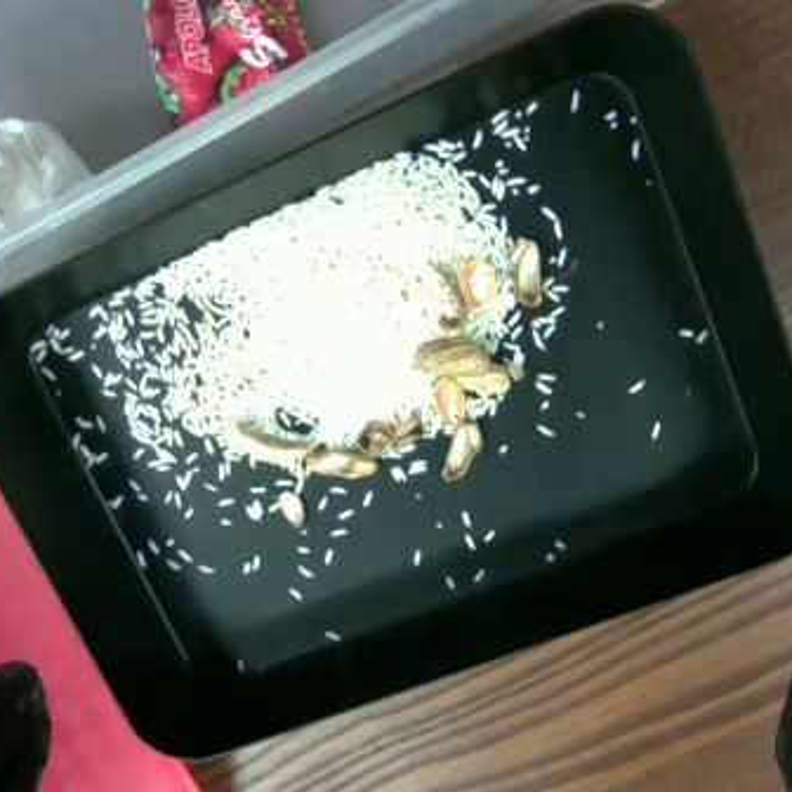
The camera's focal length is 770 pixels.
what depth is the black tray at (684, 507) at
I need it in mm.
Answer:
Around 295mm.
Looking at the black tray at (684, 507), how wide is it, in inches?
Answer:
roughly 8in
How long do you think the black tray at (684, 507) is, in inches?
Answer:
Roughly 11in.
